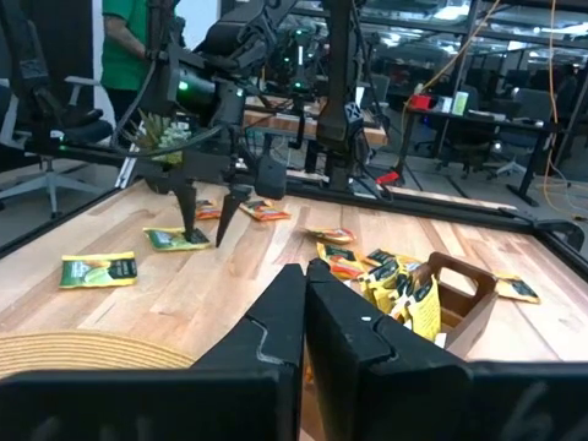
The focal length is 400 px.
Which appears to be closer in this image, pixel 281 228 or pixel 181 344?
pixel 181 344

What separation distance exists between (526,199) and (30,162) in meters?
4.82

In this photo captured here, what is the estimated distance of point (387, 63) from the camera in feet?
14.01

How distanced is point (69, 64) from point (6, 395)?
335.3 cm

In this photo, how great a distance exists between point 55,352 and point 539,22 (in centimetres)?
504.4

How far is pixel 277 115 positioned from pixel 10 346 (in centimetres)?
156.9

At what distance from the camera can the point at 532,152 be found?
4343 mm

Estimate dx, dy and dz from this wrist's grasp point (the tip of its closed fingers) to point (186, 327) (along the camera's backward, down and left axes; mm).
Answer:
(-254, 81, 103)

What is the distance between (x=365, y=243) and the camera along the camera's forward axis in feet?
1.98

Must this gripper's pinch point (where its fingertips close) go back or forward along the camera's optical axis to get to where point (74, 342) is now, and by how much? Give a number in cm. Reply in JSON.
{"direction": "forward", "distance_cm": 21.1}

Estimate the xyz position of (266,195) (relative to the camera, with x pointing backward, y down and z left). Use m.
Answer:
(-0.495, -0.031, 0.035)

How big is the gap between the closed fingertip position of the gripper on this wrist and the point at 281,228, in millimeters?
504

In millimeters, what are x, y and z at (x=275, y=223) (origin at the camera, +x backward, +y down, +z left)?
(-625, 4, 31)

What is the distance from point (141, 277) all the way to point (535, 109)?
449.8 centimetres

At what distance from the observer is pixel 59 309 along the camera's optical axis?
1.168 ft

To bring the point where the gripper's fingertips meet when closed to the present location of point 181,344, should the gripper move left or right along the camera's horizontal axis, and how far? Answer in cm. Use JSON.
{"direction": "left", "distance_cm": 10.2}

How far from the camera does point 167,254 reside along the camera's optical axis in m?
0.49

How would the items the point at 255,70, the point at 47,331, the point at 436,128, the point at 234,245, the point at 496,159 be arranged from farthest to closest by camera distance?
the point at 496,159, the point at 436,128, the point at 234,245, the point at 255,70, the point at 47,331

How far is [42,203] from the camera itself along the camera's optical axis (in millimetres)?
2511

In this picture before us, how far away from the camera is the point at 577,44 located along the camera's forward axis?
418.0 centimetres

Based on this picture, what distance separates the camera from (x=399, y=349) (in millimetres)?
64

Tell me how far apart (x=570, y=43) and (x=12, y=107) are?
4.97 meters

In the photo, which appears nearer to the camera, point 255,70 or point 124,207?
point 255,70

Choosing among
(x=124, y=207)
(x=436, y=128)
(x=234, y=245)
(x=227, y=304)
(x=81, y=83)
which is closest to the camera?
(x=227, y=304)

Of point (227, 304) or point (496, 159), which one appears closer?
point (227, 304)

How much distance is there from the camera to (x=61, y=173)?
287.5cm

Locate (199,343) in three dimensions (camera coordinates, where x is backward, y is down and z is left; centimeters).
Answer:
(-34.7, 10.8, 8.4)
